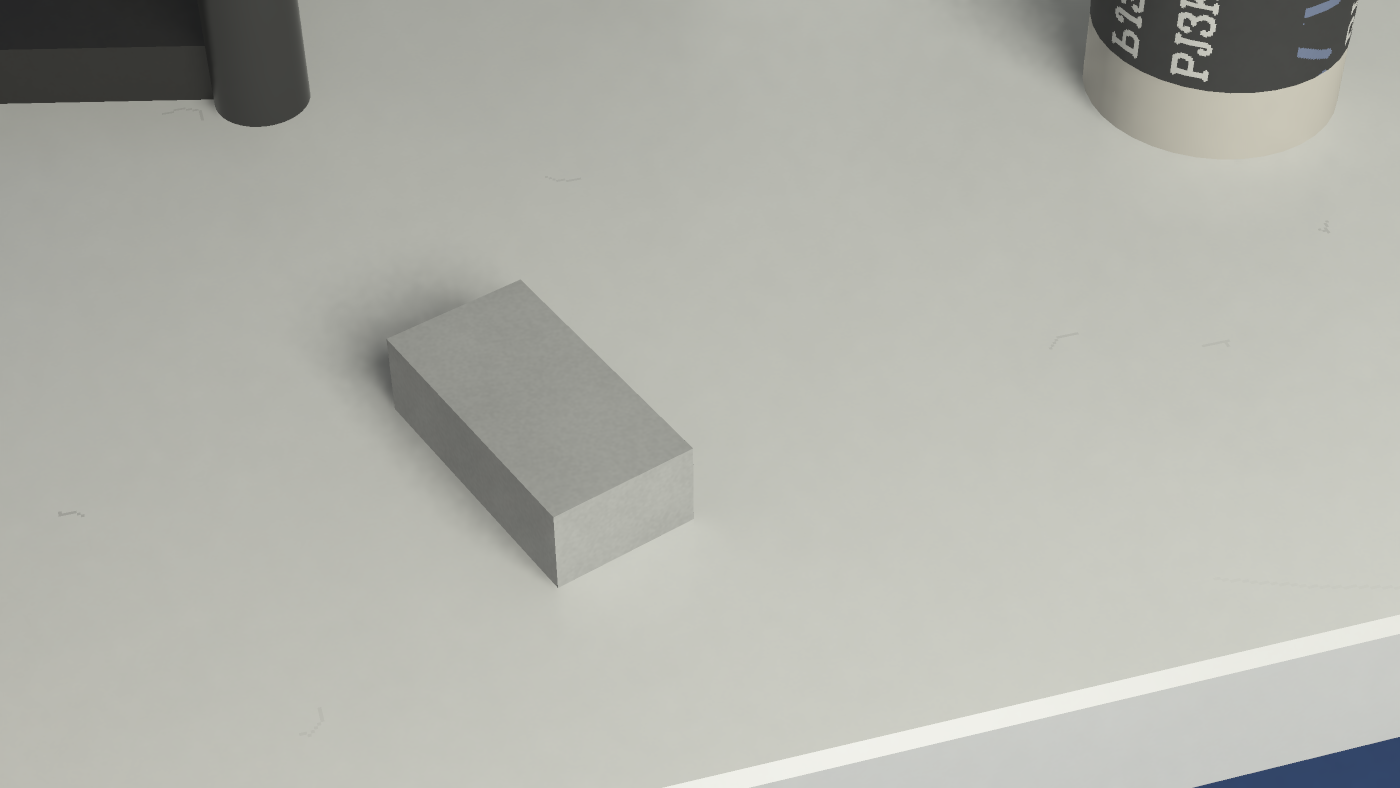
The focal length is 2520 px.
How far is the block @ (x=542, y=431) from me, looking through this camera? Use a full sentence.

In camera coordinates, the block @ (x=542, y=431) has a depth of 38.9cm.

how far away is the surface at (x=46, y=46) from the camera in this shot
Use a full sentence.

The picture puts the surface at (x=46, y=46) at a depth of 47.1cm.

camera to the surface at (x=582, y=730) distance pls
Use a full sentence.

From the viewpoint of this photo, the surface at (x=582, y=730) is 36.5cm away.

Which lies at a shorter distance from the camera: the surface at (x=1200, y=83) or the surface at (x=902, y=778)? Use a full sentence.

Of the surface at (x=1200, y=83) and the surface at (x=902, y=778), the camera is closer to the surface at (x=902, y=778).

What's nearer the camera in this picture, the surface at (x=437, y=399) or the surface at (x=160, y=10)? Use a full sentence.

The surface at (x=437, y=399) and the surface at (x=160, y=10) differ in depth, and the closer of them is the surface at (x=437, y=399).

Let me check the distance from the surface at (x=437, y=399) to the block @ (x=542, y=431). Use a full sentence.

The distance separating the surface at (x=437, y=399) and the block @ (x=542, y=431) is roughly 1.9cm.

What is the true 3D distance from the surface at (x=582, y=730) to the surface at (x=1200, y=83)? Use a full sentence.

Taking depth into account, the surface at (x=582, y=730) and the surface at (x=1200, y=83) are 17.4cm apart.

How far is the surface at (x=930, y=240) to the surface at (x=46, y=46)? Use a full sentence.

The distance from the surface at (x=930, y=240) to the surface at (x=46, y=46) is 16.9cm.

